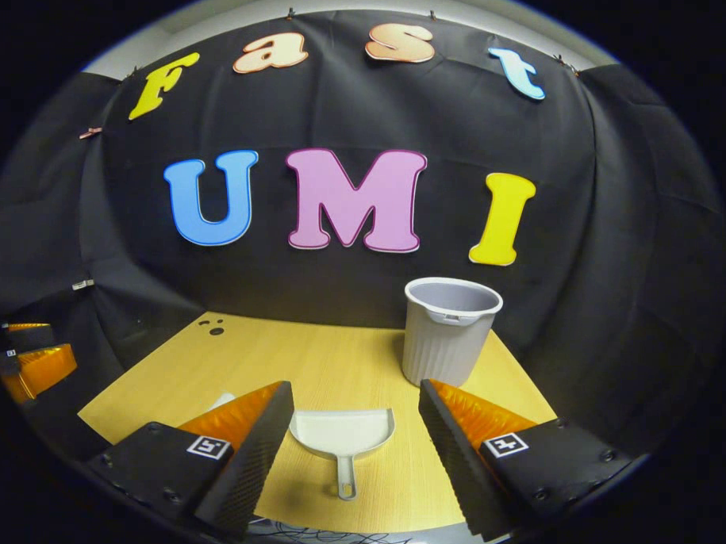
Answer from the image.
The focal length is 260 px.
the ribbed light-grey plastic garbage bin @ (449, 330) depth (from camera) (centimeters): 46
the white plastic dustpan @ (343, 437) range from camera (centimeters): 38
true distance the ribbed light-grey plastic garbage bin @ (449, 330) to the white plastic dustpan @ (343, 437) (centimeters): 32
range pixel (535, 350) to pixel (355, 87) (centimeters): 116
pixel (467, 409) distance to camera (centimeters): 11
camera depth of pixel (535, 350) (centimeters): 78
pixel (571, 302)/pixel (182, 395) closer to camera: pixel (182, 395)
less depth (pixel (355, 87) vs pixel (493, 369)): pixel (355, 87)
